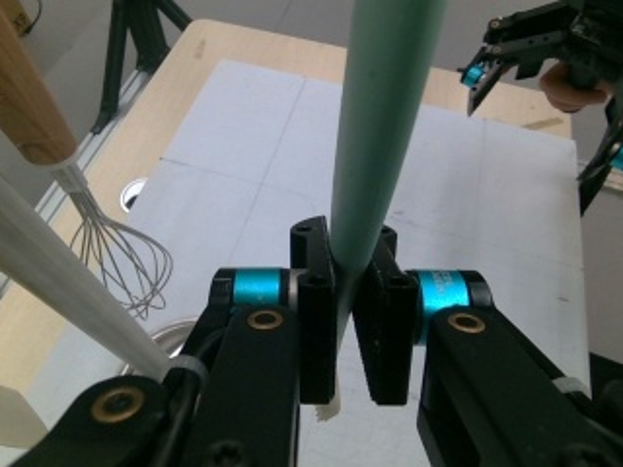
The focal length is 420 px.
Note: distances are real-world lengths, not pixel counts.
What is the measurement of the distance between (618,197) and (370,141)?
155.8cm

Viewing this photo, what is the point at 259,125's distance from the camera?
0.544 m

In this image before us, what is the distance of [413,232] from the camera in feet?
1.575

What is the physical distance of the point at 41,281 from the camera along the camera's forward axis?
5.32 inches

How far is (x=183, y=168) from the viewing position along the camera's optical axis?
504 millimetres

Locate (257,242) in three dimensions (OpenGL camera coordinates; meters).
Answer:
(-0.059, -0.009, -0.462)

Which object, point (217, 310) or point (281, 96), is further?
point (281, 96)

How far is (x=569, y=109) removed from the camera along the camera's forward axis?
38.3cm

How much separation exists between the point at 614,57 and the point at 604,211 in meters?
1.187

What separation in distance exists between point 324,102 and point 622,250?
111.2 cm

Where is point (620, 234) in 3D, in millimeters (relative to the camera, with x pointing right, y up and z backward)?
(897, -3, -1250)

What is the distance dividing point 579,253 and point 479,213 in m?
0.114

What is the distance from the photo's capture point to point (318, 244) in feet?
0.337

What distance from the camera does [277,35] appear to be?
66.1 cm

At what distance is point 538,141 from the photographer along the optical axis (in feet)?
1.836

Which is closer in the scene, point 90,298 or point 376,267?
point 376,267

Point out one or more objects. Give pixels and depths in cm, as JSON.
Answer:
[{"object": "white utensil", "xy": [2, 253], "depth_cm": 11.7}]
